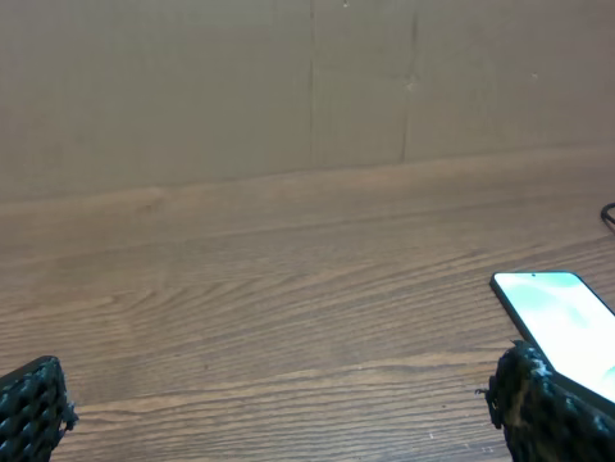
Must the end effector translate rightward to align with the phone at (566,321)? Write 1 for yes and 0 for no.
1

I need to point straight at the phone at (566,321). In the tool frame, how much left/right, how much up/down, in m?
It's 0.232 m to the right and 0.132 m down.

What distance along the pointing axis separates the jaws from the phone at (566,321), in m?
0.189 m from the fingertips.

